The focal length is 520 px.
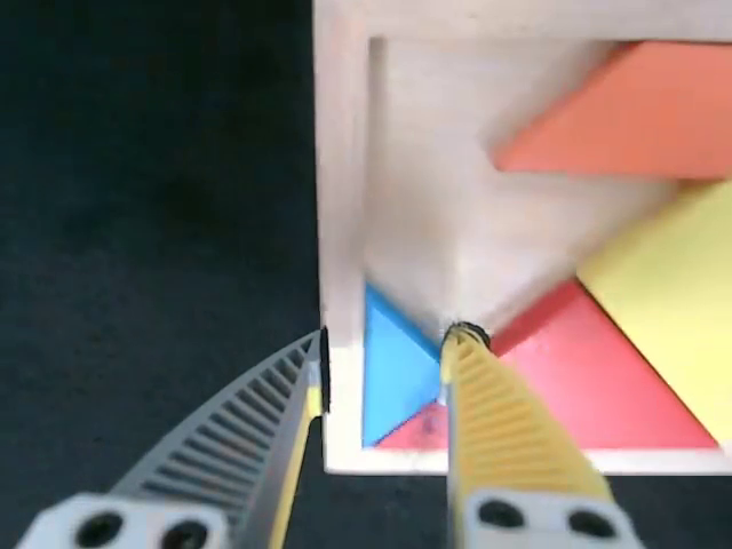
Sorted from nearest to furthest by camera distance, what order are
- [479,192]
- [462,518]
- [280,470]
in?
[462,518] → [280,470] → [479,192]

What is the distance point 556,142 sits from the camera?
108mm

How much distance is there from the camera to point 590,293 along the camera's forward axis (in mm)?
123

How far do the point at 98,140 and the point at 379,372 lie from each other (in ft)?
0.28

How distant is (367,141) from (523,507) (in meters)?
0.07

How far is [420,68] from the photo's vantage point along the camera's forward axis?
10.4 cm

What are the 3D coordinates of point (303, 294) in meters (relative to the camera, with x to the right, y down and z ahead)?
(-0.012, 0.007, 0.129)

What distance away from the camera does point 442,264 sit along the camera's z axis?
0.410 feet

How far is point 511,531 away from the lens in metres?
0.07

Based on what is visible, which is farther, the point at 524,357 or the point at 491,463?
the point at 524,357

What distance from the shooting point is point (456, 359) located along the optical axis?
114 mm

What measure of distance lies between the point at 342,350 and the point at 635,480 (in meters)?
0.10

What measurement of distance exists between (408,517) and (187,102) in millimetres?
134

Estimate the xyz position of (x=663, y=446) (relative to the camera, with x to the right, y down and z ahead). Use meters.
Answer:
(0.085, 0.049, 0.144)

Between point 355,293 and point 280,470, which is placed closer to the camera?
point 280,470

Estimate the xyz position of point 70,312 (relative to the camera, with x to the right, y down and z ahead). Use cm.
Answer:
(-7.1, 1.1, 13.1)

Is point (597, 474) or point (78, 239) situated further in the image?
point (78, 239)

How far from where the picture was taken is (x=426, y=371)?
13.6 cm

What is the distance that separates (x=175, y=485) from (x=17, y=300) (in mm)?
79

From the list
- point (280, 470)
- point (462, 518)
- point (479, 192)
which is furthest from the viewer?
point (479, 192)

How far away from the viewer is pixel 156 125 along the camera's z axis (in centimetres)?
11.0

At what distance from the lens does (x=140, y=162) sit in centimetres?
11.4

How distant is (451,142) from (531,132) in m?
0.02
